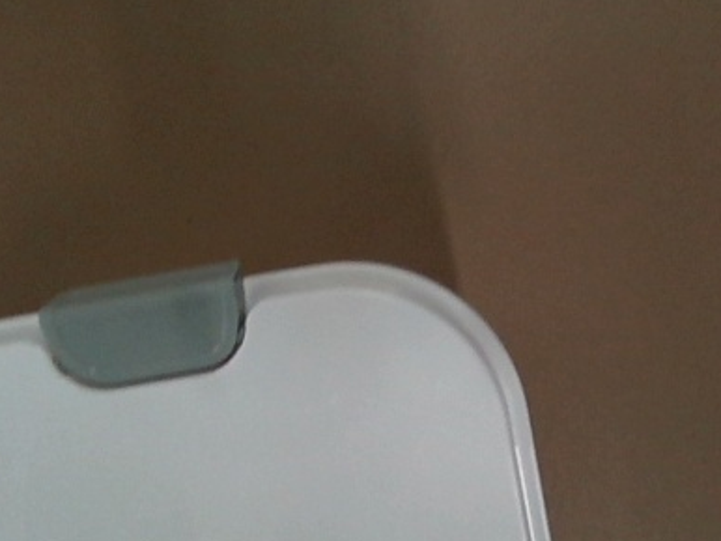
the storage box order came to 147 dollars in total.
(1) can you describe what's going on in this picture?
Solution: it's a close, slightly blurry view of the rounded corner of a white plastic lid or box, with a grey-green clip on its top edge. behind it is a plain brown surface with a soft shadow. nothing else is in view.
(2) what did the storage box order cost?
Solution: it cost 147 dollars.
(3) If I'm looking through this camera, how far away is the grey clip seen at (144, 323) in metres? Just the number.
Solution: 0.235
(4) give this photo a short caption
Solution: corner of a container on a brown surface
(5) What's farther from the viewpoint: point (204, 521) or point (413, 245)?
Solution: point (413, 245)
(6) Point (56, 448) from the grey clip seen at (144, 323), distance in metres? Just the number.
Solution: 0.056
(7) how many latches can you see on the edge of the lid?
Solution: there's just one in view.
